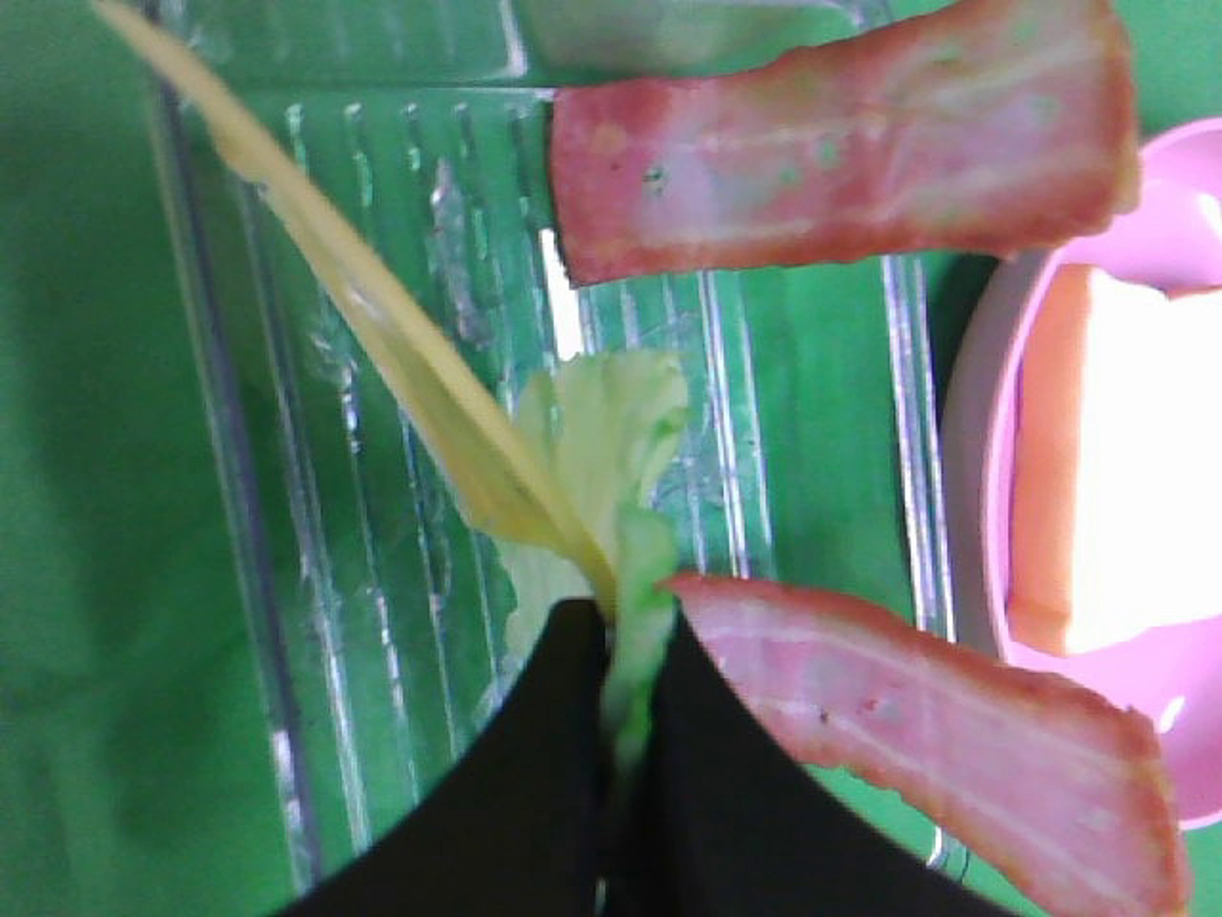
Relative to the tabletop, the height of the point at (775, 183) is 23 mm.
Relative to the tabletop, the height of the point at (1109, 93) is 89 mm.
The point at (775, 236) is 21 mm above the tabletop.
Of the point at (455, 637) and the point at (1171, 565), the point at (455, 637) is lower.
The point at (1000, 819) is 61 mm above the tabletop.
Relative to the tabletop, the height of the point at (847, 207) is 39 mm.
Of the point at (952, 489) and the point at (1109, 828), the point at (1109, 828) is higher.
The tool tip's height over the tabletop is 83 mm.
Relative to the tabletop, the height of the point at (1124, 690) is 0 mm.
